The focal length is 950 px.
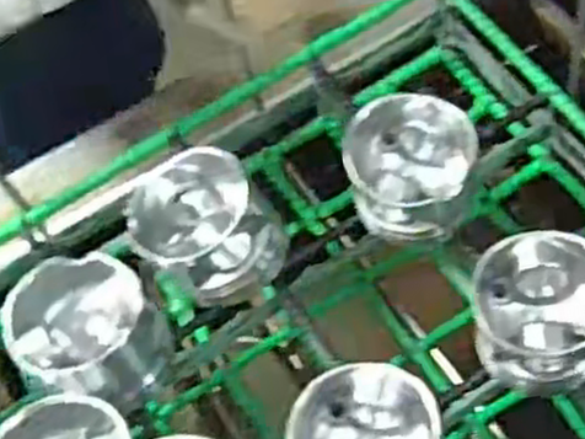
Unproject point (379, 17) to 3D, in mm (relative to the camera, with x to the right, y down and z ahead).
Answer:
(76, -171, 815)

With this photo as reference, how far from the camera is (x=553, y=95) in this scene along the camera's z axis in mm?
728

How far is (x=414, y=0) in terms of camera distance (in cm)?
83.1

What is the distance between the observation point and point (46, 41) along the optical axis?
3.446ft

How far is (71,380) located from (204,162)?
173mm

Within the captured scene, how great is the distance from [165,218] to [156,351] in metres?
0.092

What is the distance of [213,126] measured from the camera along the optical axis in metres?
0.797

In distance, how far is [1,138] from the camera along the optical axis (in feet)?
3.447

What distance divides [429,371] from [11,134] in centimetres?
55.7

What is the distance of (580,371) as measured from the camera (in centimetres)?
60.1

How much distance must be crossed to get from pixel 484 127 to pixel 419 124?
224 millimetres

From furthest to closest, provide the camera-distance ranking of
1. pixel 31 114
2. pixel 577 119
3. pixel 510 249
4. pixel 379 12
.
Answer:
pixel 31 114, pixel 379 12, pixel 577 119, pixel 510 249

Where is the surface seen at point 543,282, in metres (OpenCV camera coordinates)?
(0.163, 0.040, 0.599)

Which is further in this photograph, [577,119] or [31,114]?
[31,114]

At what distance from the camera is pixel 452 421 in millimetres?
697

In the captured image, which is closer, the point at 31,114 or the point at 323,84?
the point at 323,84

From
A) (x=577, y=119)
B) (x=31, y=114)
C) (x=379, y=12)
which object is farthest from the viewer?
(x=31, y=114)

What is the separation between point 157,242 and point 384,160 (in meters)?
0.169

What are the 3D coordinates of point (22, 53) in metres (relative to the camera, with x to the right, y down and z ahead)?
(-0.274, -0.170, 1.042)

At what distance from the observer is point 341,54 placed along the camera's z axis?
816mm

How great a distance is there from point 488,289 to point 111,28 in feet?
2.010

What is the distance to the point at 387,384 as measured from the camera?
1.855ft

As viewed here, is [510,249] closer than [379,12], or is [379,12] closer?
[510,249]
